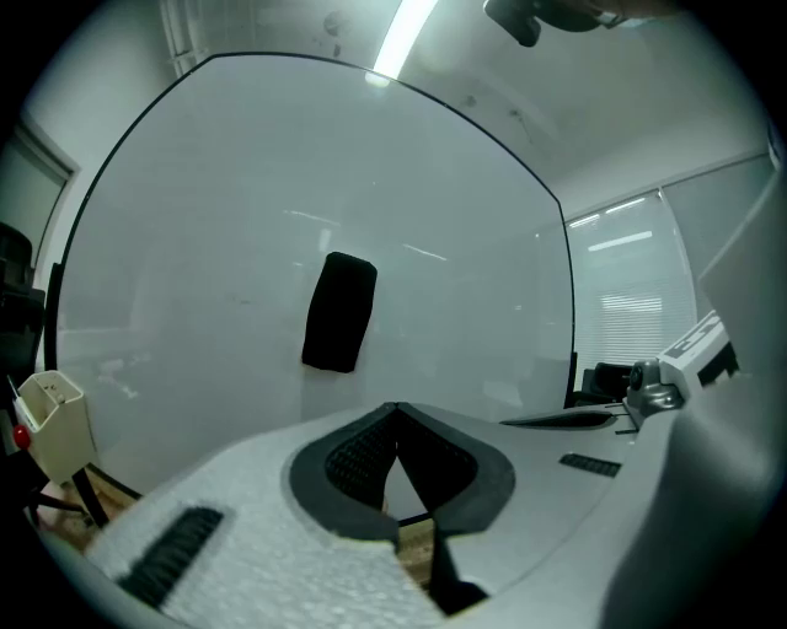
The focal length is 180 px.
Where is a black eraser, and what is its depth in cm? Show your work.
Location: (340, 308)
Edges: (322, 369), (355, 259)
Span in pixels = sqrt((355 - 322)^2 + (369 - 259)^2) = 115 px
Actual span ≈ 11.5 cm
Distance from the camera = focal length * actual span / span in pixels = 180 * 11.5 / 115 = 18.0 cm
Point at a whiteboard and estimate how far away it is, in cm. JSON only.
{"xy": [266, 165], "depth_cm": 15.5}
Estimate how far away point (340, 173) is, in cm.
19.0
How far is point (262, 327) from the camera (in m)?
0.154
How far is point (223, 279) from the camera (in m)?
0.140
